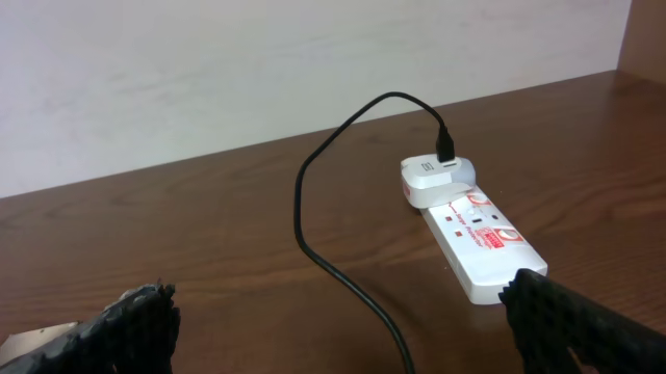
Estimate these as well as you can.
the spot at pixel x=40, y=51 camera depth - 50.6 centimetres
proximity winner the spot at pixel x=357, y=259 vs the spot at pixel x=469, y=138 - The spot at pixel x=357, y=259
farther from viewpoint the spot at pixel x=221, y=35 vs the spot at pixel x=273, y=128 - The spot at pixel x=273, y=128
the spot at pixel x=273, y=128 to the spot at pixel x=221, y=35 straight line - 16.6 centimetres
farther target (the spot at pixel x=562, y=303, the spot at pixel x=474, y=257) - The spot at pixel x=474, y=257
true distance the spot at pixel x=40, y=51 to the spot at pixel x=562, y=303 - 69.3 centimetres
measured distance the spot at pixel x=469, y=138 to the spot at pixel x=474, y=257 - 26.2 centimetres
